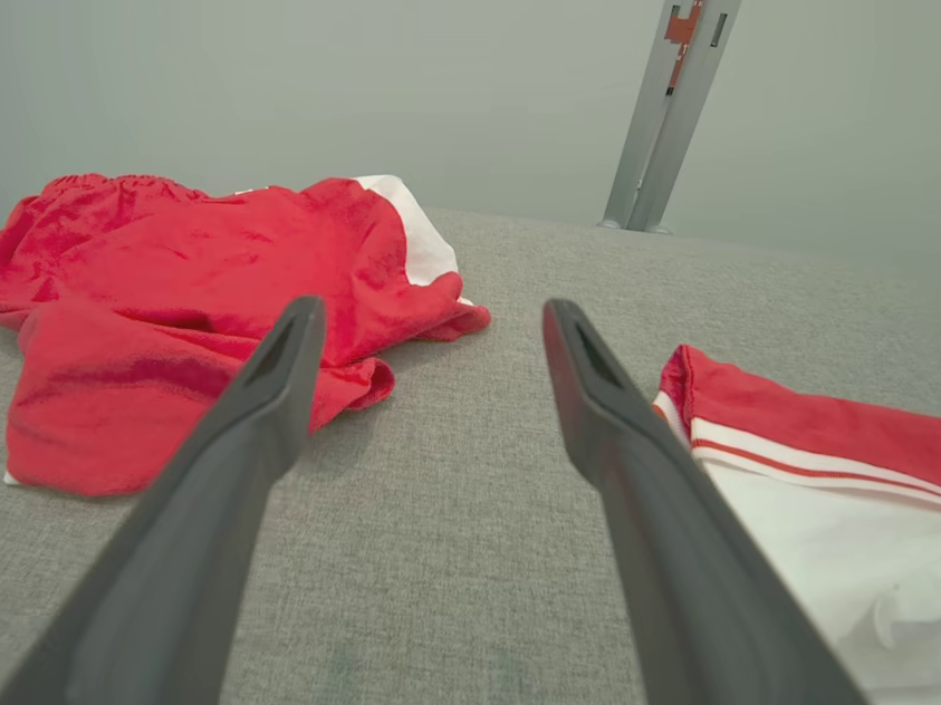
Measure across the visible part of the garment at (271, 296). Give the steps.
True span ≈ 19.7 cm
Opposite edges: (22, 350), (454, 258)
Span in the image = √((454 − 22)² + (350 − 258)²) = 442 px
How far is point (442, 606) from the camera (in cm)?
17.0
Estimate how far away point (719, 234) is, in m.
0.712
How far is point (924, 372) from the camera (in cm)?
28.0
